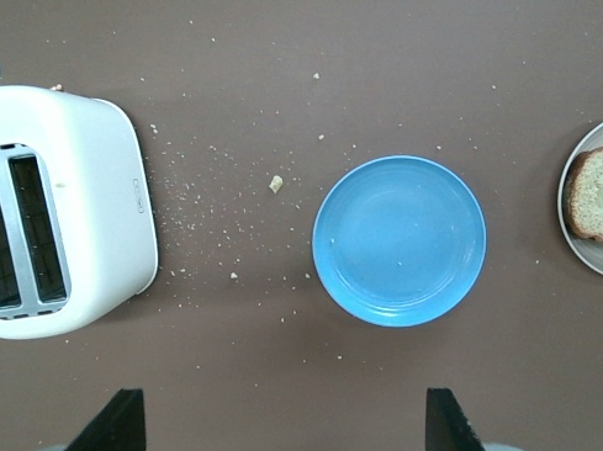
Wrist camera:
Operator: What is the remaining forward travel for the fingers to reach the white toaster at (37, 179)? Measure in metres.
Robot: 0.270 metres
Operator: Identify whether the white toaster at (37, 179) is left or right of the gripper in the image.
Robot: left
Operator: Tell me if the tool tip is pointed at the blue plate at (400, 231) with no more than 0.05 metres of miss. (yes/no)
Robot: no
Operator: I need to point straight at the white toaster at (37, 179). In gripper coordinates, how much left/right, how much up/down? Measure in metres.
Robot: left: 0.242 metres / up: 0.074 metres
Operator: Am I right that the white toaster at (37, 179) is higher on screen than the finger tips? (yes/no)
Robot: yes
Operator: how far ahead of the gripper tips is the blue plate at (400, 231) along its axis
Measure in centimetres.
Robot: 40.1 centimetres
